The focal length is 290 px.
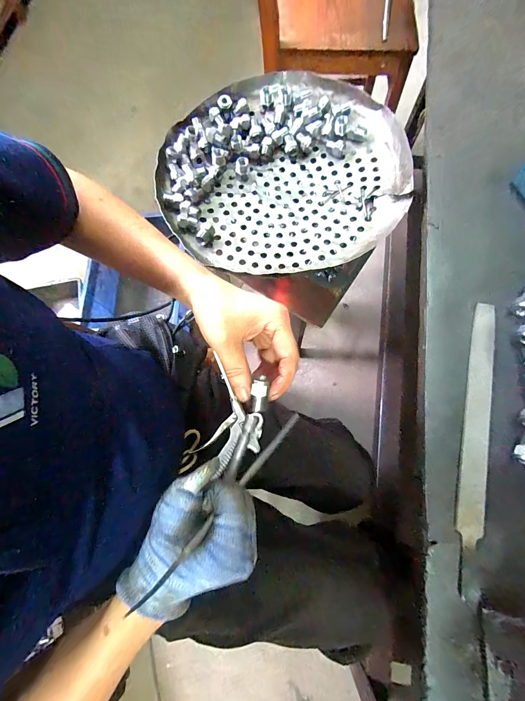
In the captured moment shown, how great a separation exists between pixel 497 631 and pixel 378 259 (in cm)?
95.7

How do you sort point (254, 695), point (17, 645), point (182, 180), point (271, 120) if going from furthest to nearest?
point (254, 695) > point (271, 120) > point (182, 180) > point (17, 645)

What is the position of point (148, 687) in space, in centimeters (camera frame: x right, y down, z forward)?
(-28.0, 82.5, 72.3)

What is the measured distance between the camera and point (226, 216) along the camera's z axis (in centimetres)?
47.3

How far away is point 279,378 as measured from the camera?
0.24 metres

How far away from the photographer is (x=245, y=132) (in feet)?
1.67

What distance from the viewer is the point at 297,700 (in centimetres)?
71.6

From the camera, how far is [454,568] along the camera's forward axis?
28.2 centimetres

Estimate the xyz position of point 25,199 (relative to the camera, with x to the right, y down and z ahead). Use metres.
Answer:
(-0.174, -0.111, 0.216)

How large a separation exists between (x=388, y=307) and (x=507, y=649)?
0.68 metres

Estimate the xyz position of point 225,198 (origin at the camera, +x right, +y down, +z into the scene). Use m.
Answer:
(-0.060, -0.251, 0.486)

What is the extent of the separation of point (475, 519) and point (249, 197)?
0.52 metres

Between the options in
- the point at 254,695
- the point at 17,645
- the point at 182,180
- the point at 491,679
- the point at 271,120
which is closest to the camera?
the point at 17,645

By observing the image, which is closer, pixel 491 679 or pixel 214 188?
pixel 491 679

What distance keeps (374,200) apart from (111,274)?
0.88m

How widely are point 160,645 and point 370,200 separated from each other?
44.71 inches

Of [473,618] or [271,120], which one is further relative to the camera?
[271,120]

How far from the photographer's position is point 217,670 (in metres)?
0.75

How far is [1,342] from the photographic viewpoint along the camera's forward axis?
21.3 centimetres

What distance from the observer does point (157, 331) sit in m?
0.47

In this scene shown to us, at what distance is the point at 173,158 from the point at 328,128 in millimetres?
262

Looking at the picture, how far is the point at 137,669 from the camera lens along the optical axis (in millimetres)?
741

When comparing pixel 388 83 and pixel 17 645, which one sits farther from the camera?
pixel 388 83
